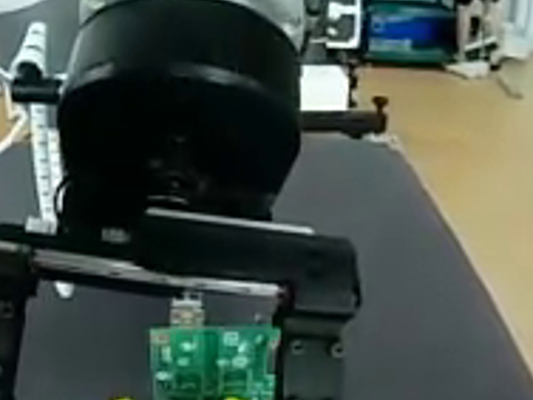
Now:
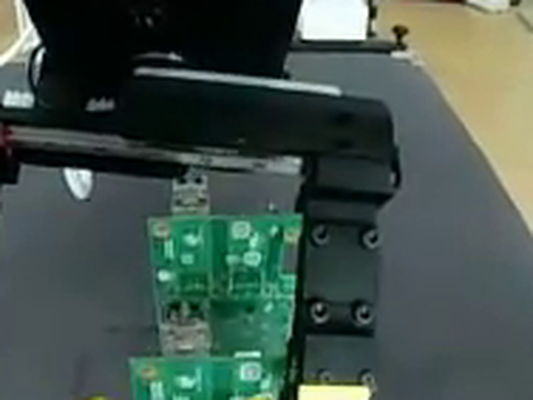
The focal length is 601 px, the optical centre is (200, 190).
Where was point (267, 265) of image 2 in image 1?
[253, 367]
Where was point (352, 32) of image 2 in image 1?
[334, 103]
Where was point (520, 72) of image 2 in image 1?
[498, 138]
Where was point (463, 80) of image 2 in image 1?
[442, 148]
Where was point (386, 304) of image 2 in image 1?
[361, 384]
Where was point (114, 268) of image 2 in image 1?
[110, 350]
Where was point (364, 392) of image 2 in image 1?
out of view
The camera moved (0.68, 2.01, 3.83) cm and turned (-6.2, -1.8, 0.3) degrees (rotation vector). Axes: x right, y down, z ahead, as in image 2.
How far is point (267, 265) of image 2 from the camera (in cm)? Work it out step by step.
In image 1: (253, 367)
Lens distortion: too large to triangulate
Depth ≈ 25.8 cm
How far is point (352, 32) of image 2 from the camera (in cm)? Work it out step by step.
In image 1: (334, 103)
Lens distortion: too large to triangulate
Depth ≈ 227.9 cm
